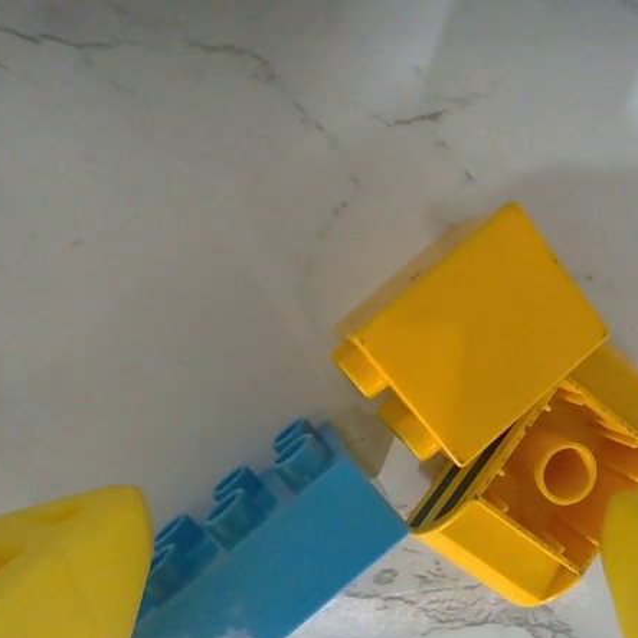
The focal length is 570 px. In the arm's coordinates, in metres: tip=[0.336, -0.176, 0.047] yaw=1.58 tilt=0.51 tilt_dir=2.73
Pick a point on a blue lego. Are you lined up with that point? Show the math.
Blue lego: pixel (291, 532)
Where the gripper would land: (371, 509)
Error right in the image: about -0.013 m
Error up in the image: about -0.004 m
Image right, in the arm's axes = (cos(yaw), sin(yaw)) = (cos(1.58), sin(1.58)) = (-0.009, 1.000)
Image up, in the arm's axes = (-sin(yaw), cos(yaw)) = (-1.000, -0.009)
Move = error right * image right + error up * image up = -0.013 * (-0.009, 1.000) + (-0.004) * (-1.000, -0.009) = (0.004, -0.013) m
Target = tip + move = (0.336, -0.176) + (0.004, -0.013) = (0.340, -0.189) m
Distance to move = sqrt(0.004^2 + (-0.013)^2) = 0.014 m
Lined up (within 0.02 m)? 0.014 < 0.02, so yes
